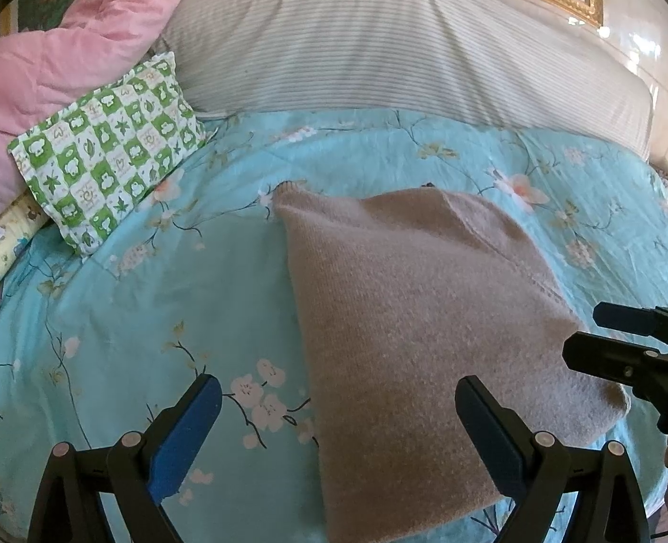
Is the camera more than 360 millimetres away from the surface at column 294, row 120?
yes
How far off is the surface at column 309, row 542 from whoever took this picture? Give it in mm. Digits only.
117
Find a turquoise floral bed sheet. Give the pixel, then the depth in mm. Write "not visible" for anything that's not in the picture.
column 145, row 316, 236 millimetres
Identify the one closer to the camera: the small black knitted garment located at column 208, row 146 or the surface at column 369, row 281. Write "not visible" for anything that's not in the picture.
not visible
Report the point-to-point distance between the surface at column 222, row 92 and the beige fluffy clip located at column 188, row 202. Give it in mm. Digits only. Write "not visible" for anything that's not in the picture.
not visible
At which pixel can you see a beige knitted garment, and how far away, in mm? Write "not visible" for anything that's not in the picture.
column 419, row 316, 161 millimetres
